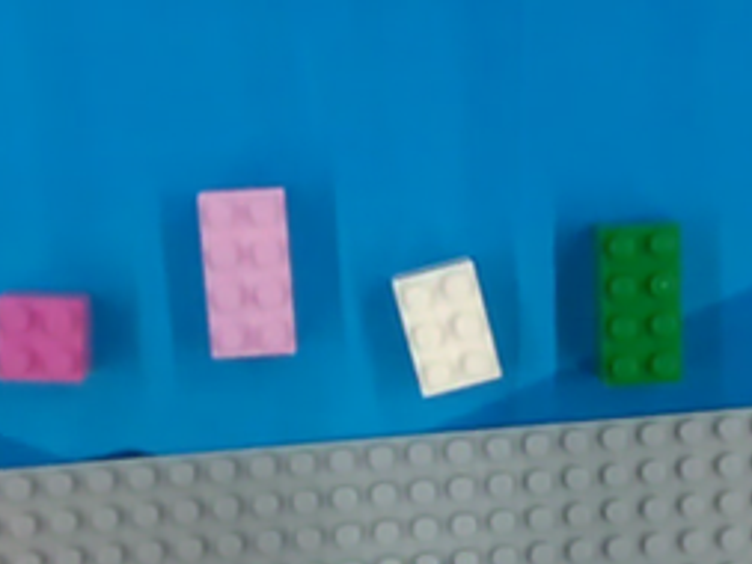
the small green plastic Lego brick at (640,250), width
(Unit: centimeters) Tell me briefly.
Something like 1.6 centimetres.
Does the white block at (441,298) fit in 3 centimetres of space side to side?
Yes
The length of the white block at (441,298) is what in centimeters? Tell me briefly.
About 2.4 centimetres.
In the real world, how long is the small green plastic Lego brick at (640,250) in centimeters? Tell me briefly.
Roughly 3.1 centimetres at its longest.
